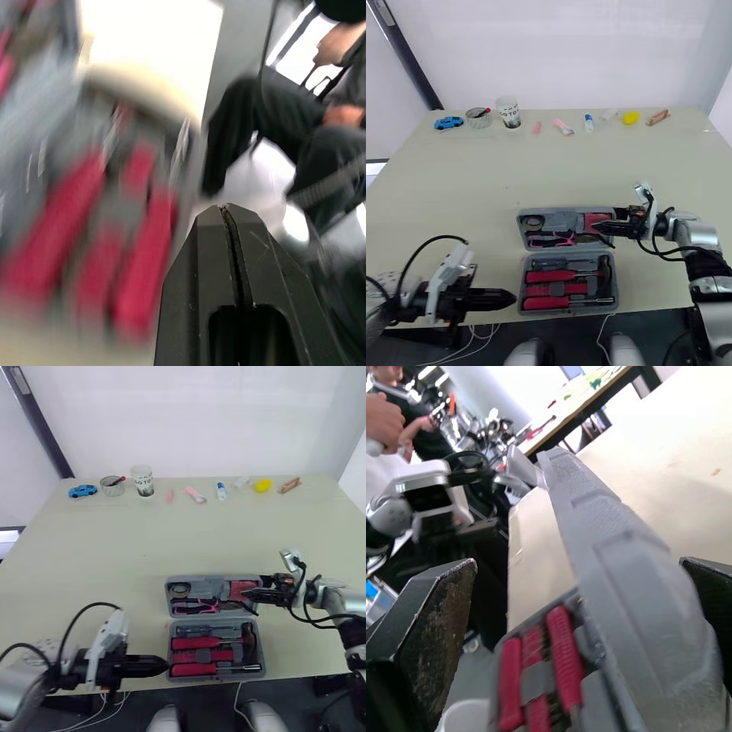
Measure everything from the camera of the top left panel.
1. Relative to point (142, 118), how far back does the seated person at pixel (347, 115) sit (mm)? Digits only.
639
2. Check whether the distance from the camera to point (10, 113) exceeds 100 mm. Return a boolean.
true
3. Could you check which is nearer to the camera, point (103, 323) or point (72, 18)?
point (103, 323)
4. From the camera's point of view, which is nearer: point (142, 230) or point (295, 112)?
point (142, 230)
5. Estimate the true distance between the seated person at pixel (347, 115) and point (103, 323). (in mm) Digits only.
959
